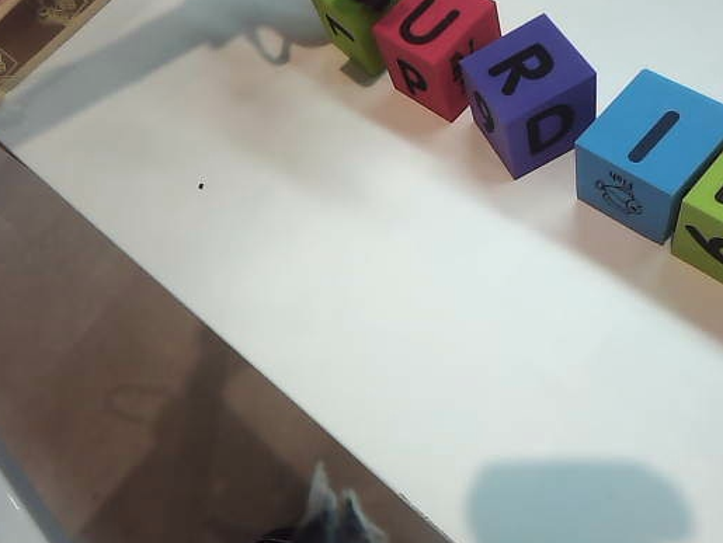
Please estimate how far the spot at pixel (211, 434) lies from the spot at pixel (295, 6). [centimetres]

92.8

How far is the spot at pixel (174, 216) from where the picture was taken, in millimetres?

416

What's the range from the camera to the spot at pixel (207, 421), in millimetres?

1229

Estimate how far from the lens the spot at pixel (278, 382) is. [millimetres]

342

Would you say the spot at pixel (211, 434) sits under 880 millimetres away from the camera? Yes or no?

No

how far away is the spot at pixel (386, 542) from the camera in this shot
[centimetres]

103.0

